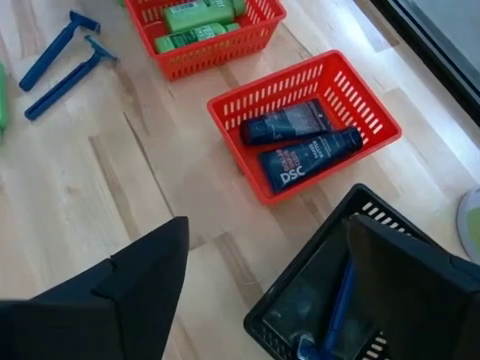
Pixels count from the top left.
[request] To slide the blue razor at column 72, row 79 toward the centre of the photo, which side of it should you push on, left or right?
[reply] Left.
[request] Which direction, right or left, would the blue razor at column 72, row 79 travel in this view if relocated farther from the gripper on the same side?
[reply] Left.
